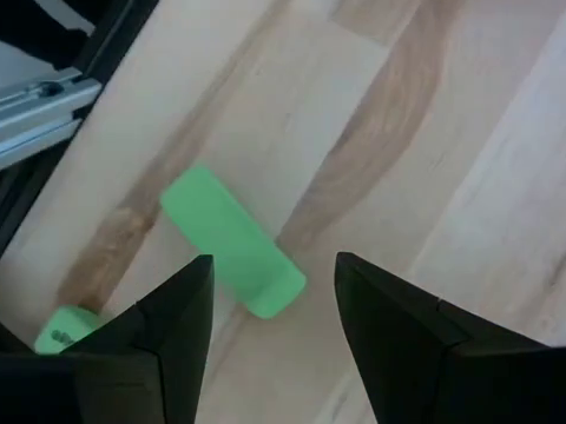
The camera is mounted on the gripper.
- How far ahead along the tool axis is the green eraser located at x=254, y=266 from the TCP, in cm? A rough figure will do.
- Still 2 cm.
